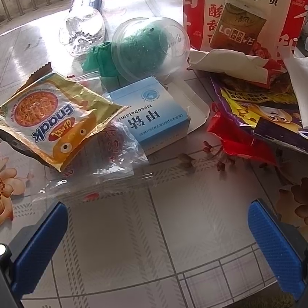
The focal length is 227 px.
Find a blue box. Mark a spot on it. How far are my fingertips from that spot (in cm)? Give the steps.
Where the fingertips would meet: pixel (158, 200), depth: about 13.1 cm
Blue box: pixel (153, 112), depth: about 20.7 cm
Forward = object depth - fingertip depth = 20.7 - 13.1 = 7.6 cm
Right of the fingertips: about -0.5 cm
Down from the fingertips: about -6.1 cm
Total distance = sqrt(forward^2 + right^2 + down^2) = sqrt(7.6^2 + (-0.5)^2 + (-6.1)^2) = 9.8 cm
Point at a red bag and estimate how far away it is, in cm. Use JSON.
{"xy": [284, 14], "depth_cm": 22.9}
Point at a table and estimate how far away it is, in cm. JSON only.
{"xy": [120, 274], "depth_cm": 15.3}
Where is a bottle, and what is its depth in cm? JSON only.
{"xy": [83, 17], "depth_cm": 27.8}
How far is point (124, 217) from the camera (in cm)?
18.2
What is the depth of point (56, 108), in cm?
18.7
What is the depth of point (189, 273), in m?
0.153
